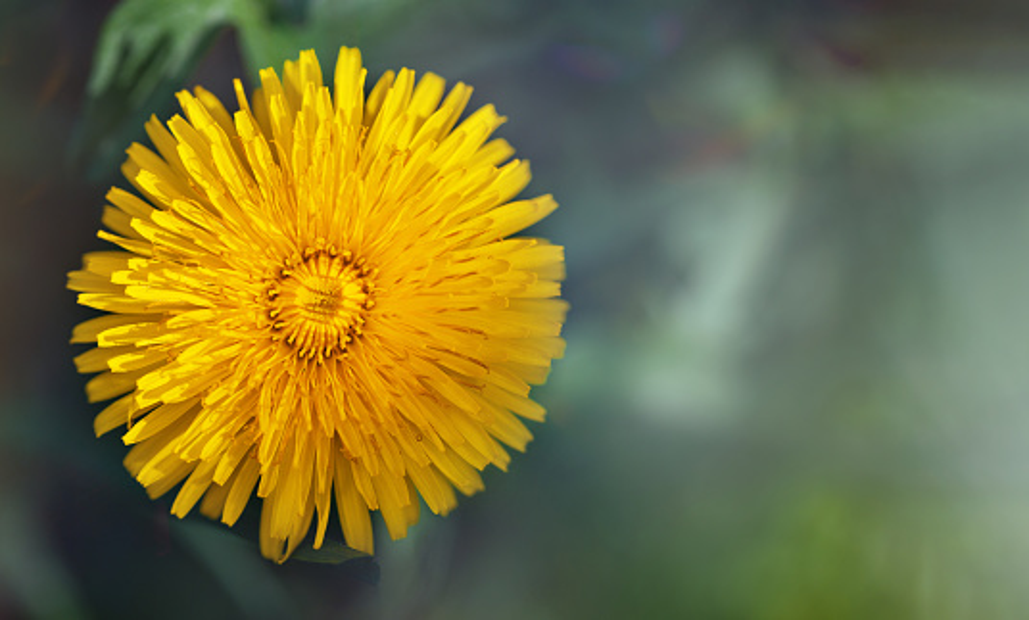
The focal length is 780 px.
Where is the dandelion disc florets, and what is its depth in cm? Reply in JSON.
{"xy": [319, 302], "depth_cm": 6.2}
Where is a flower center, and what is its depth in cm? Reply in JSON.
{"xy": [319, 302], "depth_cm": 6.2}
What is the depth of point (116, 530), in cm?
7.1
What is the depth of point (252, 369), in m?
0.062
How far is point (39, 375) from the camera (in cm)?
7.3
